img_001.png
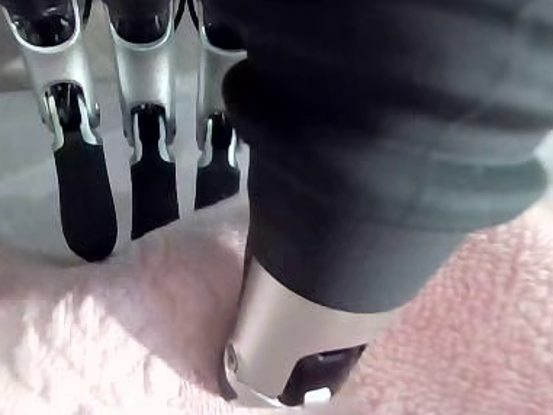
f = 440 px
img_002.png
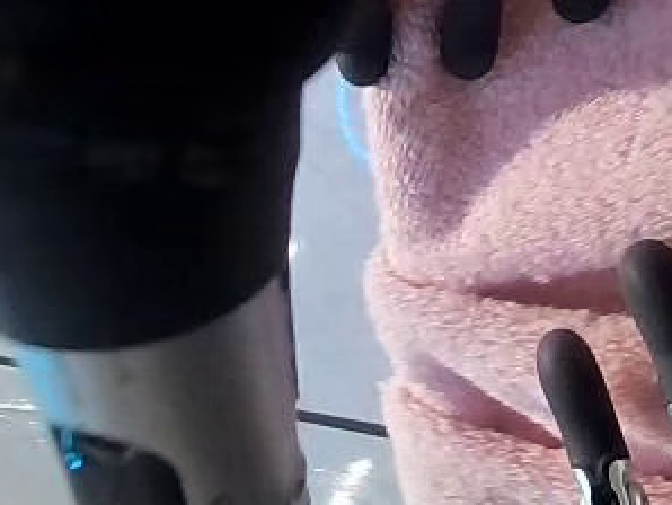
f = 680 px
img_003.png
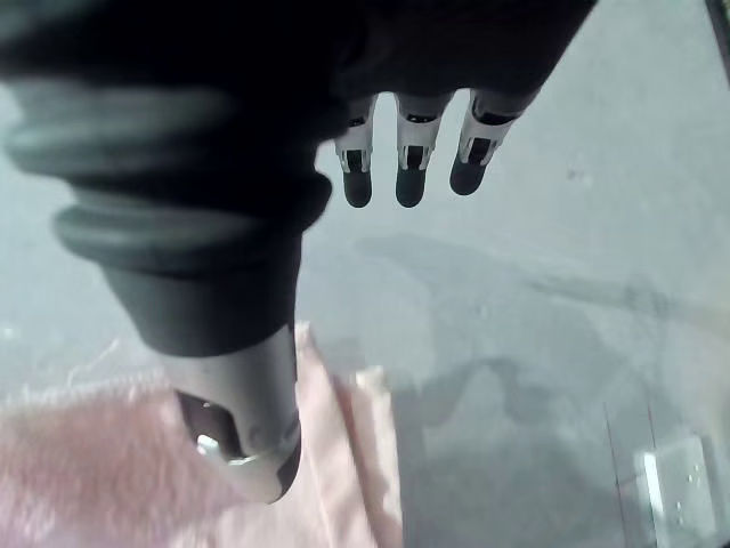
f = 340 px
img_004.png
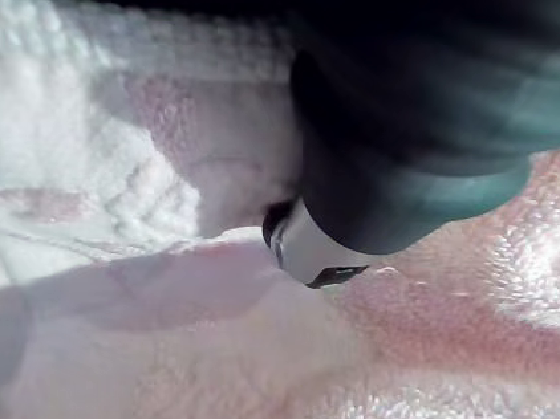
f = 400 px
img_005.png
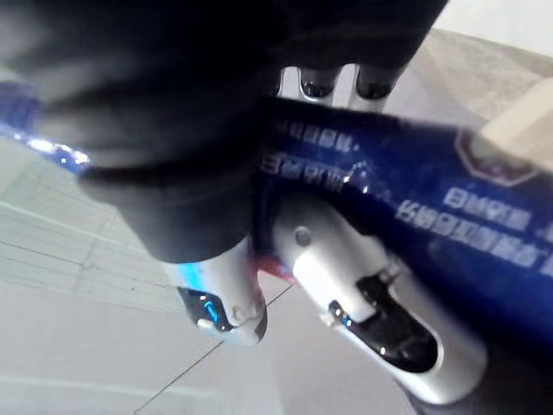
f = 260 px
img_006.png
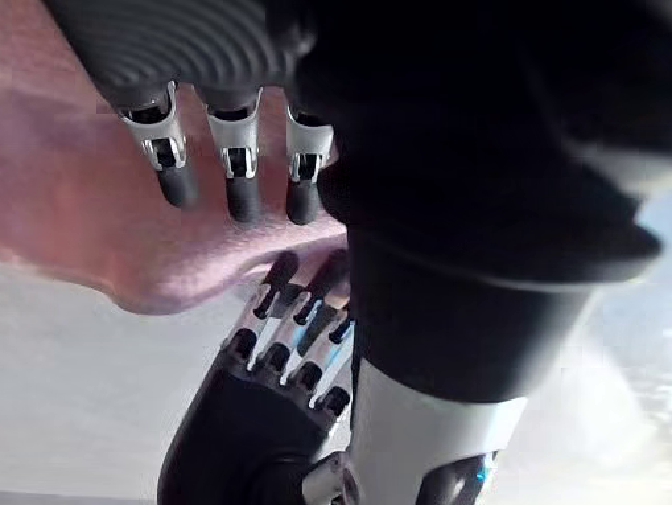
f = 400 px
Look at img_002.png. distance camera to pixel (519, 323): 18.1 centimeters.
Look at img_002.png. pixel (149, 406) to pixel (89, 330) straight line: 1.2 centimeters.
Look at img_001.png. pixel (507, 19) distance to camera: 5.4 centimeters.
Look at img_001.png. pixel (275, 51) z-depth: 6.2 centimeters.
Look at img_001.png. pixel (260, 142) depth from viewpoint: 7.2 centimeters.
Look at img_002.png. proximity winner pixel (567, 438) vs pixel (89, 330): Pixel (89, 330).
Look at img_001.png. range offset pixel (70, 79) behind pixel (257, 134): 5.2 centimeters.
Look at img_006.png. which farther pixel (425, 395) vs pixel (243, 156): Pixel (243, 156).
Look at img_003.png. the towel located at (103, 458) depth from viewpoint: 15.3 centimeters.
